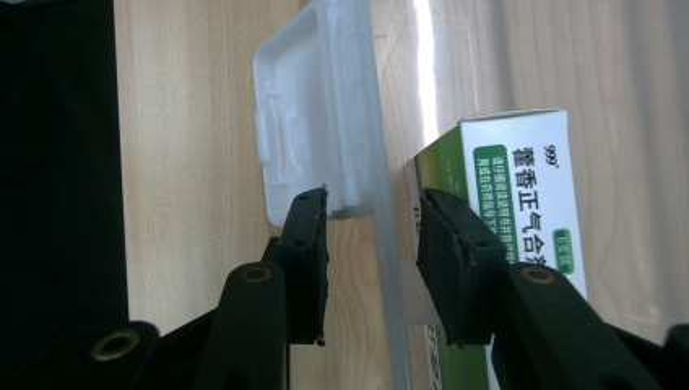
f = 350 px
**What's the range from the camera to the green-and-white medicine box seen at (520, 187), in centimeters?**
9.1 centimeters

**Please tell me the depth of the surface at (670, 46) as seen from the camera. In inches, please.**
7.3 inches

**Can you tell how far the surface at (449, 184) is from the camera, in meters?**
0.093 meters

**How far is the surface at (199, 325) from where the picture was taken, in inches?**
2.5 inches

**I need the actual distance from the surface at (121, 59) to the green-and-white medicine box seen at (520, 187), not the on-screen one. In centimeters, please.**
21.0 centimeters

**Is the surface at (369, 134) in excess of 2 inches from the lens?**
Yes

